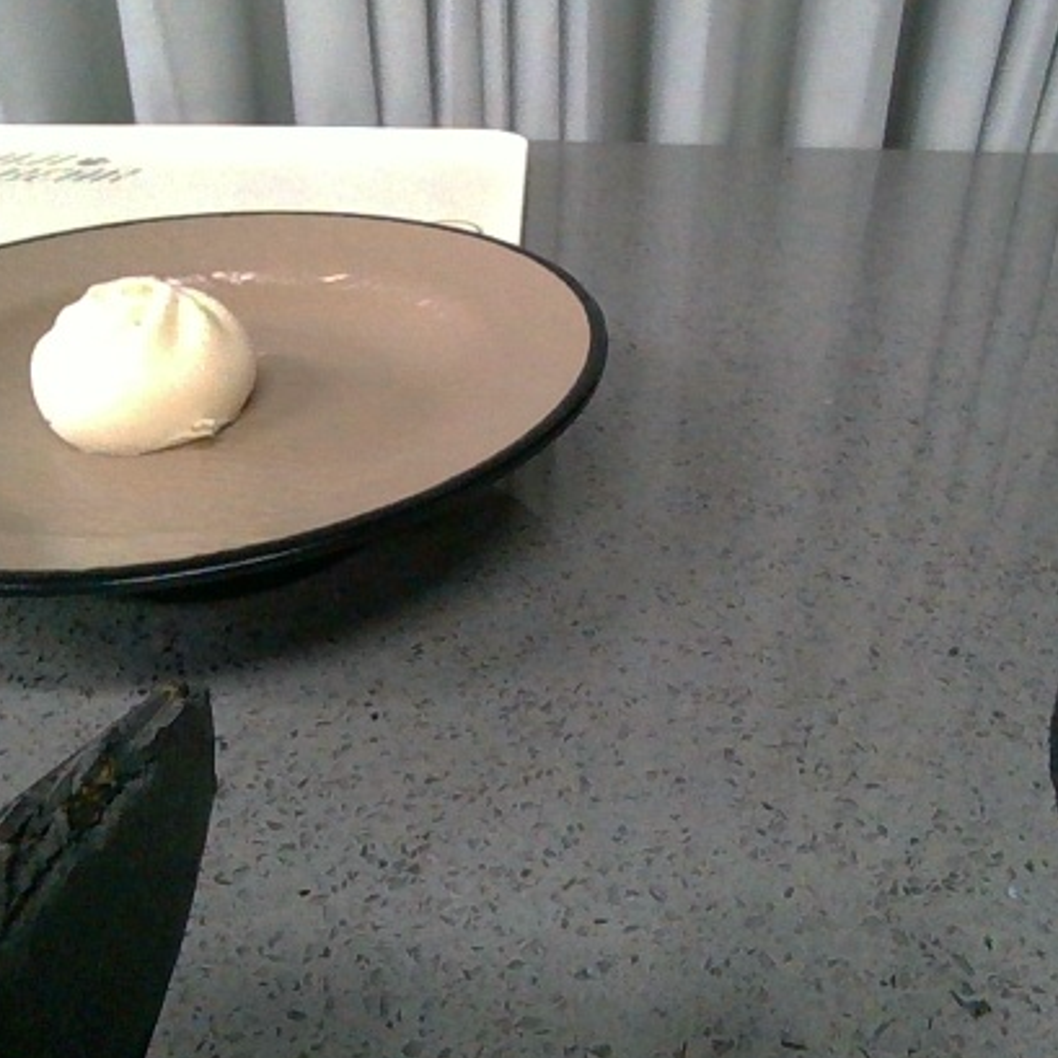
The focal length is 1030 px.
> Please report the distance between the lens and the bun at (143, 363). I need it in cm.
Approximately 26.1 centimeters.
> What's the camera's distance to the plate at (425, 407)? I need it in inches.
Approximately 11.6 inches.
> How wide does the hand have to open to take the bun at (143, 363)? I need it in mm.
Approximately 56 millimeters.
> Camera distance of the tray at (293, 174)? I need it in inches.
Approximately 23.0 inches.
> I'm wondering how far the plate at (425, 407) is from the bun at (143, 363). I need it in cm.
Approximately 7.6 centimeters.
